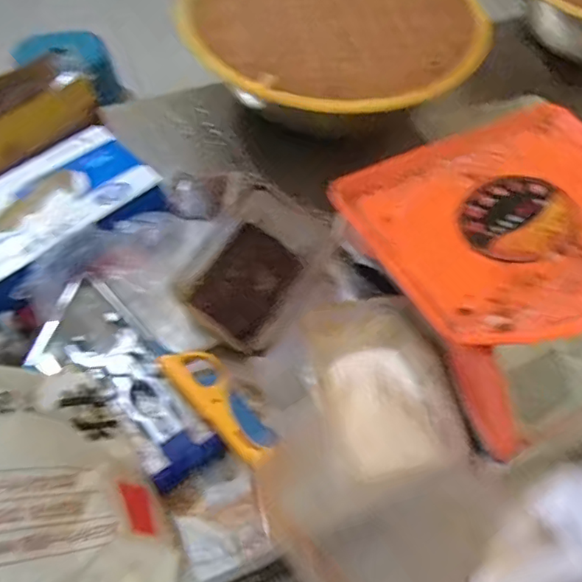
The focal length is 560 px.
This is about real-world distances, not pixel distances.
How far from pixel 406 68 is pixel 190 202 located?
29.5cm

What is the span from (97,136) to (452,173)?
0.388 meters

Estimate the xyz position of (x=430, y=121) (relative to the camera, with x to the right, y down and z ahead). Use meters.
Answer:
(0.188, -0.228, 0.759)

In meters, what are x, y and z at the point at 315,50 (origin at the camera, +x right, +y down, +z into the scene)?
(0.029, -0.283, 0.663)

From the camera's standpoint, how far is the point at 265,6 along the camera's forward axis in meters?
0.690

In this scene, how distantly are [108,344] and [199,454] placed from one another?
14.3 cm

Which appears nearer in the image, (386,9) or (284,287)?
(284,287)

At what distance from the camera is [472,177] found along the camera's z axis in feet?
1.838

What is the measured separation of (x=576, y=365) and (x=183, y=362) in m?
0.366

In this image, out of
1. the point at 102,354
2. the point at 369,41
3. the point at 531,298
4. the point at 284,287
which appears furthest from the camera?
the point at 369,41

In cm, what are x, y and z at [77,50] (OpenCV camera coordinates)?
(-64.1, -72.3, 169.1)

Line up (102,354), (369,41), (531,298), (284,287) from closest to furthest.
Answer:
(531,298) < (102,354) < (284,287) < (369,41)

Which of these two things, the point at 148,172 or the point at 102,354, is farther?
the point at 148,172

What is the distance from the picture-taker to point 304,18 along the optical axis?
0.689m

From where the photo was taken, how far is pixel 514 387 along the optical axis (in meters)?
0.493

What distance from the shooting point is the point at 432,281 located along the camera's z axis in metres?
0.479

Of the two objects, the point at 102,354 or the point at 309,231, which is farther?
the point at 309,231

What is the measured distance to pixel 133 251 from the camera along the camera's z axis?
572 mm

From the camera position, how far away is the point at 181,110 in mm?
760

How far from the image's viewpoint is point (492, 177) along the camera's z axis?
1.838 ft

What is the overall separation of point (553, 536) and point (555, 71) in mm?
753

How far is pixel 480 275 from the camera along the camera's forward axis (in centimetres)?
48.7

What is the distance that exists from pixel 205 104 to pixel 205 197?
0.189 metres
